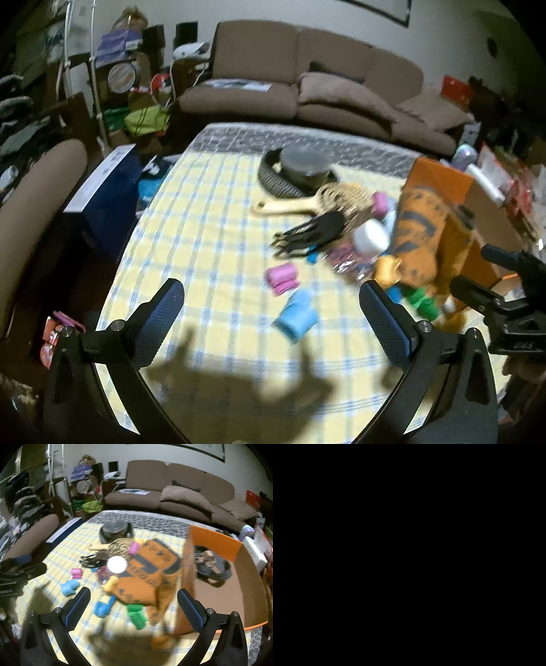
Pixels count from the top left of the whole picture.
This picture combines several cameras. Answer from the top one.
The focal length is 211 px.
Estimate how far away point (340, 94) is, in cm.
84.2
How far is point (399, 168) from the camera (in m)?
0.488
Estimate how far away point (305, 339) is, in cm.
18.3
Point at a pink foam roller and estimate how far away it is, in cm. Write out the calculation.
Position in the image: (282, 279)
Endpoints: (267, 284), (297, 272)
Span in the image = sqrt((297 - 267)**2 + (284 - 272)**2) = 32 px
Physical span ~ 3.5 cm
Depth = focal length * physical span / span in the image = 211 * 3.5 / 32 = 23.1 cm
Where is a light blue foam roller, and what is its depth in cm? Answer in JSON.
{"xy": [296, 316], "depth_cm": 17.7}
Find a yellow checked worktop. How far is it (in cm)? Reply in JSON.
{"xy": [212, 239], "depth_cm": 26.0}
